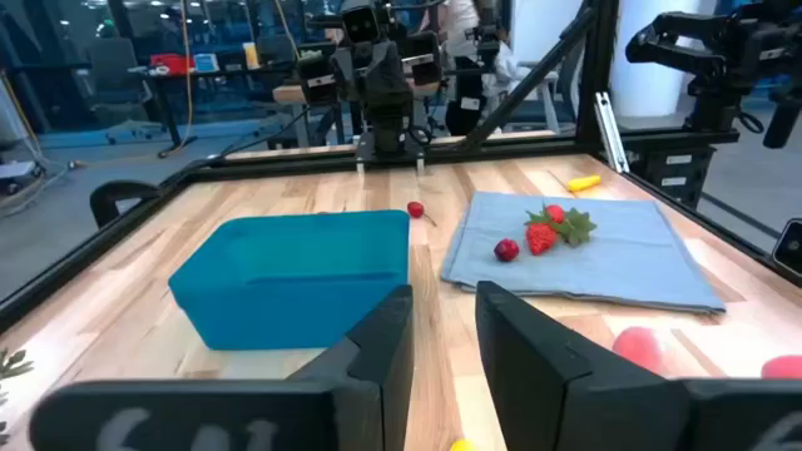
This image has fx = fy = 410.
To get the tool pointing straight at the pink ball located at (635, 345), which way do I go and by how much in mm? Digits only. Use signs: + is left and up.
[-151, -118]
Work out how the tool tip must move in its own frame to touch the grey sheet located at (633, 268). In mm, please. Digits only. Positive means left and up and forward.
[-212, -115, 262]
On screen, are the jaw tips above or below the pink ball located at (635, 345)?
Above
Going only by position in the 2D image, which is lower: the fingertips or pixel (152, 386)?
Pixel (152, 386)
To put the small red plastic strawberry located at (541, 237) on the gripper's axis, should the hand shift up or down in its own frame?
down
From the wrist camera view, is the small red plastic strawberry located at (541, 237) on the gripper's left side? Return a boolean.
False
